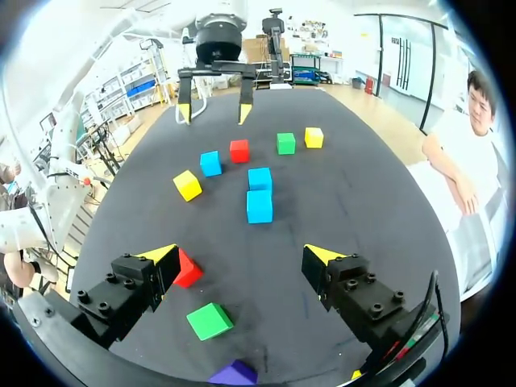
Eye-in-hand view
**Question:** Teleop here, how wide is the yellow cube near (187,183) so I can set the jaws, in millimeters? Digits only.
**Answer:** 31

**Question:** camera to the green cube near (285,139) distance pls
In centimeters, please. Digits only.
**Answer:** 28.9

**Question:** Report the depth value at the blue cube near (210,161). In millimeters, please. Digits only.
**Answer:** 269

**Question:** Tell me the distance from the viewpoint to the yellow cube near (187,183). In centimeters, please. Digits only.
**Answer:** 23.9

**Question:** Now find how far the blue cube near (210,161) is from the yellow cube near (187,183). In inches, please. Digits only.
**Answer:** 2.2

